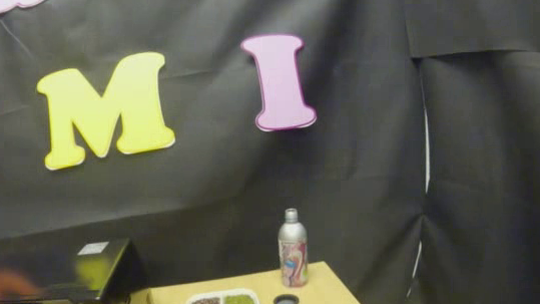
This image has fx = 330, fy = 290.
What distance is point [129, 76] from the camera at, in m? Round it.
0.75m
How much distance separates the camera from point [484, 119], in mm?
681mm
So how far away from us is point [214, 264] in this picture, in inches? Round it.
31in
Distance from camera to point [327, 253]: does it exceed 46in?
no
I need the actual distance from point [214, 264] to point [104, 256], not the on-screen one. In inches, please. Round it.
15in
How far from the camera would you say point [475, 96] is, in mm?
700mm
